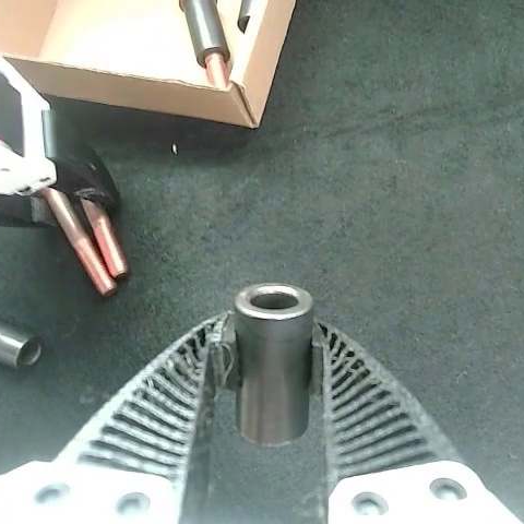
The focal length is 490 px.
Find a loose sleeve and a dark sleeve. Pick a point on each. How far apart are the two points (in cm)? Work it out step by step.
Loose sleeve: at (0, 341), depth ≈ 24.5 cm
Dark sleeve: at (273, 365), depth ≈ 12.3 cm
Difference across the image ≈ 13.6 cm
Depth difference = 24.5 - 12.3 = 12.2 cm
Distance = √(difference across the image² + depth difference²) = √(13.6² + 12.2²) = 18.3 cm
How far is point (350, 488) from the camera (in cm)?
7.6
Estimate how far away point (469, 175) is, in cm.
23.6
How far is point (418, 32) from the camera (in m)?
0.261
